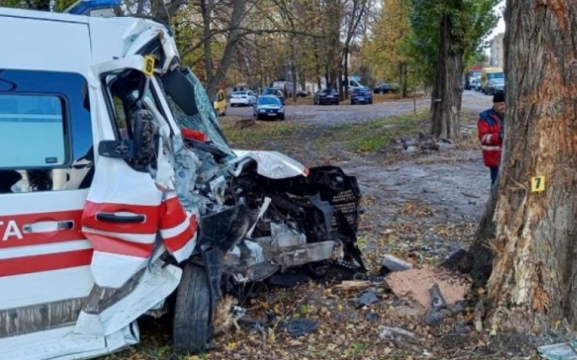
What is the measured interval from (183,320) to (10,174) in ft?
4.90

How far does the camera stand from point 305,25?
15.6 m

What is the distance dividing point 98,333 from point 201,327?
2.30 feet

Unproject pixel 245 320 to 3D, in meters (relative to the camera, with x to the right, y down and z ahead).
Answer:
(-0.34, 1.09, 4.52)

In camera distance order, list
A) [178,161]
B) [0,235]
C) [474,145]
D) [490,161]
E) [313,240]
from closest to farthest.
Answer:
1. [0,235]
2. [178,161]
3. [313,240]
4. [490,161]
5. [474,145]

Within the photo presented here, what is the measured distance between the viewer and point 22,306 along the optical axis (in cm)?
358

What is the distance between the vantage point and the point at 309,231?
5283mm

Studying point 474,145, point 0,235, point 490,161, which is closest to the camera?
point 0,235

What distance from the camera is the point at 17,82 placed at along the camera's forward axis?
140 inches

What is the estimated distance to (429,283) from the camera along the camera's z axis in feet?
15.8

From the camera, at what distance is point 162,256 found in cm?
398

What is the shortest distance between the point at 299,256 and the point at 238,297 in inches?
25.7

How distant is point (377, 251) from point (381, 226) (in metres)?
1.37

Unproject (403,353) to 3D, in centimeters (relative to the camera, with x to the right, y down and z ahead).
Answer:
(78, 118, 395)

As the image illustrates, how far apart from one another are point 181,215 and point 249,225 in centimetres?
81

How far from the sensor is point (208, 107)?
560 cm

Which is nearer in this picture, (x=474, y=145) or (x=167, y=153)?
(x=167, y=153)

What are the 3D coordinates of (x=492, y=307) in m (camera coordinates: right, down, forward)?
(1.39, 0.87, 4.01)

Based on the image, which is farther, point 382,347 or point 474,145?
point 474,145

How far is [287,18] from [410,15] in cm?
451

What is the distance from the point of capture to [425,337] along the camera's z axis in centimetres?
414

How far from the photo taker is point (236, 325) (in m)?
4.41
